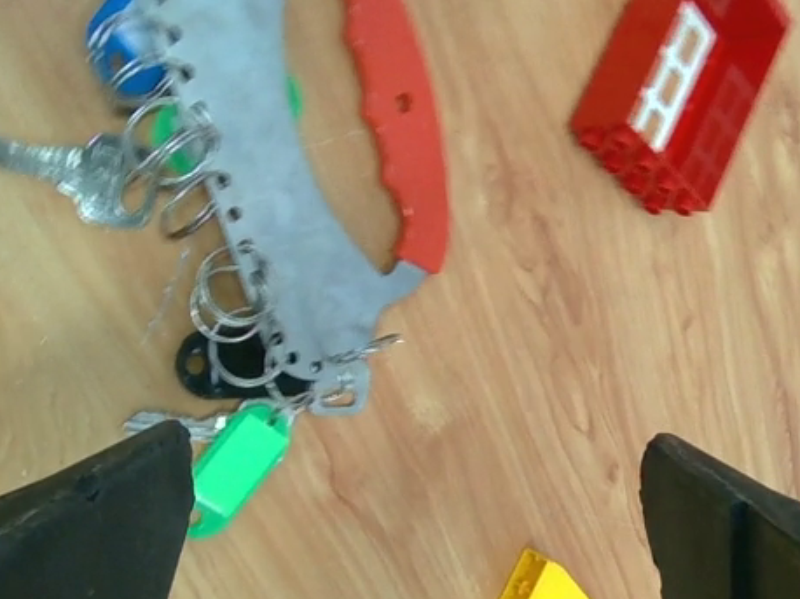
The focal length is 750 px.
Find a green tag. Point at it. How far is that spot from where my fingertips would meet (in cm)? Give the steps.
Where the fingertips would meet: pixel (414, 443), depth ≈ 14.9 cm
Green tag: pixel (243, 453), depth ≈ 23.9 cm
Ahead = object depth - fingertip depth = 23.9 - 14.9 = 9.0 cm
Right of the fingertips ≈ -5.8 cm
Down from the fingertips ≈ 1.4 cm
Straight-line distance = √(ahead² + right² + down²) = √(9.0² + (-5.8)² + 1.4²) = 10.8 cm
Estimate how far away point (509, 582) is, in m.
0.33
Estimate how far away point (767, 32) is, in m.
0.33
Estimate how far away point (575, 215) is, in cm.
31.4
